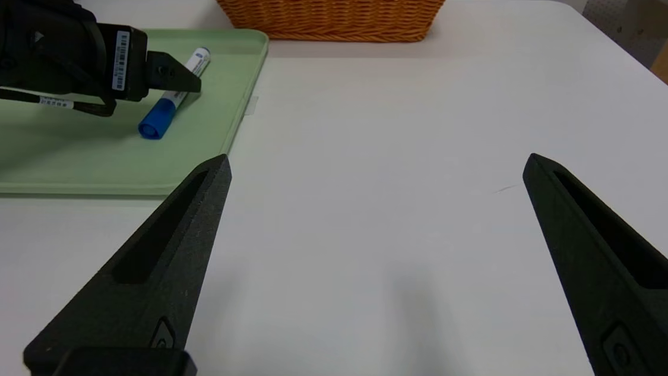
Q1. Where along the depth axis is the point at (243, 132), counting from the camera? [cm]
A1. 31.9

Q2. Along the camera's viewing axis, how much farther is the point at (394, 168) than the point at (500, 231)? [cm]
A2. 4.5

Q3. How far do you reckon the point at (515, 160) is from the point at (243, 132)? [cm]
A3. 21.6

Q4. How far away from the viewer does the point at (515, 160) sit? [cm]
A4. 28.8

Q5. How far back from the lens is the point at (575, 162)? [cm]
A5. 28.6

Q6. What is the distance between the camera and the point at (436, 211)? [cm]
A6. 25.2

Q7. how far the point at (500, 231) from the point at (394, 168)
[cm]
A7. 8.5

